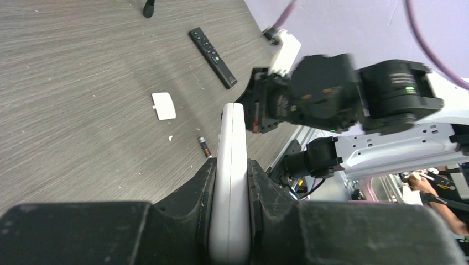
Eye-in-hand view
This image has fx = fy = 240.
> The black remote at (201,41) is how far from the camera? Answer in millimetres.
527 mm.
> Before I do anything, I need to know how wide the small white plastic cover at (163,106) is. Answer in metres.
0.037 m.
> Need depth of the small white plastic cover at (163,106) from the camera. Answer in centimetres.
41.7 cm.
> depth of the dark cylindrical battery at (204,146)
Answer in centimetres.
45.4 cm.
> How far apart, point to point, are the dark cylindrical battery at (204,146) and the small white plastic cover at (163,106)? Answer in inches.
4.2 in.
